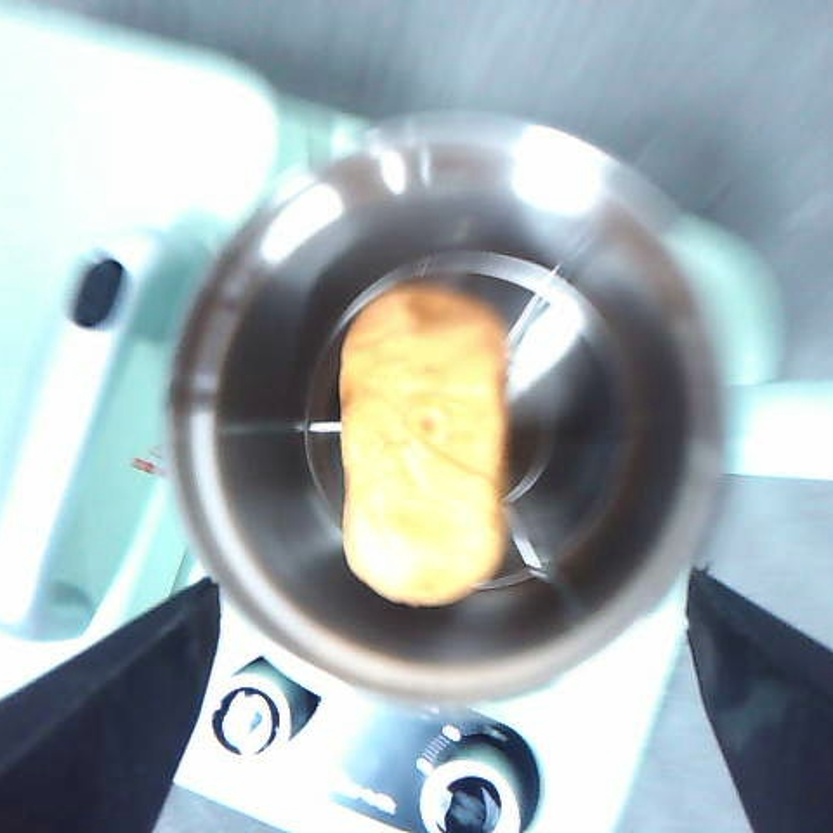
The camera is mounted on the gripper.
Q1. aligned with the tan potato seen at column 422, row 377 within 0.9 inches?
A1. Yes.

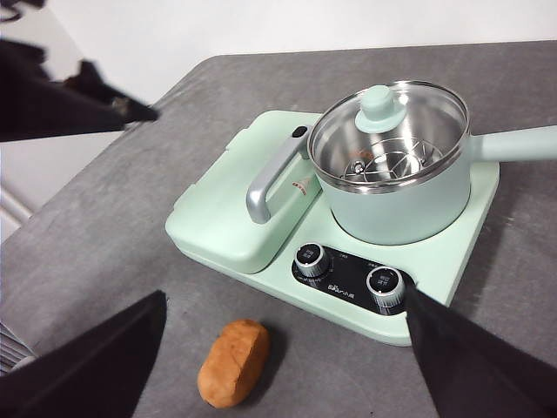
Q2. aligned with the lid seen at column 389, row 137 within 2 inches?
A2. No.

